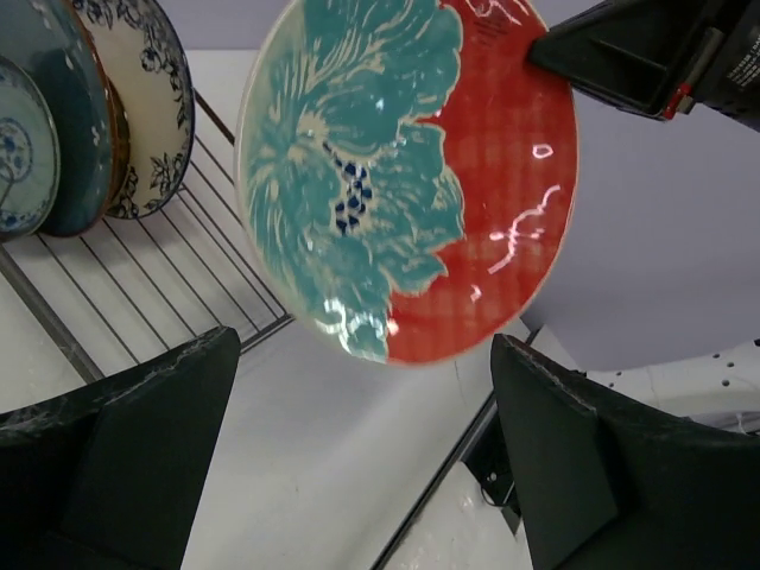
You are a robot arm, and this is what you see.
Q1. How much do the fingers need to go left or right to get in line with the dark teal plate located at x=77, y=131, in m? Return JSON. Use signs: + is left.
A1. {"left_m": 0.238}

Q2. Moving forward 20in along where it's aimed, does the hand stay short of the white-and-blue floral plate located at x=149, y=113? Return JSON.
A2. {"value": false}

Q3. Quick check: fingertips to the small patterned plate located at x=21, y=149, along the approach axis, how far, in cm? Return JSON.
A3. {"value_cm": 24.8}

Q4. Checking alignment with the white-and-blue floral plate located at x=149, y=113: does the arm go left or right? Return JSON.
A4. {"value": "left"}

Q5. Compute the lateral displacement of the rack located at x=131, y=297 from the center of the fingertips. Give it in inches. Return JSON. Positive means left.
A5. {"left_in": 9.5}

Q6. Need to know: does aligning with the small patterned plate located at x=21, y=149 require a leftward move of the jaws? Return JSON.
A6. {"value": true}

